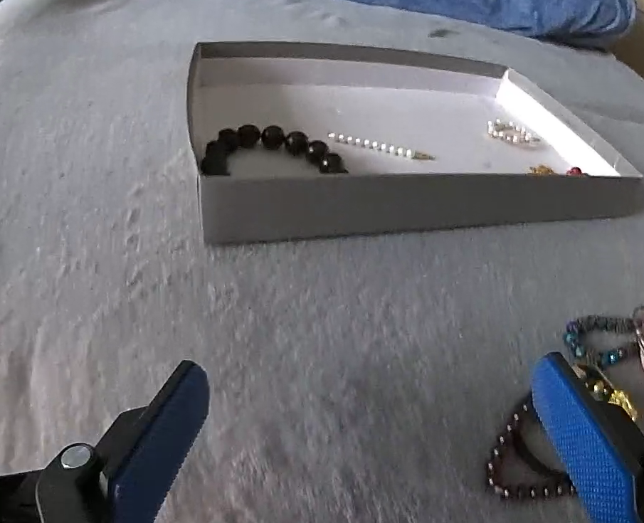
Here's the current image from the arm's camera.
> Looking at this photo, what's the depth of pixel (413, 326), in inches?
Approximately 6.9 in.
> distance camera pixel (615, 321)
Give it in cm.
It's about 18.6 cm away.
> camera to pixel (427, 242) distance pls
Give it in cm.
Its depth is about 21.6 cm.
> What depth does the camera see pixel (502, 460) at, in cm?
About 13.3 cm.
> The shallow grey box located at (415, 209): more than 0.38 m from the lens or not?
nope
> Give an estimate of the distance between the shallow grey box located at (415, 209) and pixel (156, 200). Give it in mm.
About 130 mm.
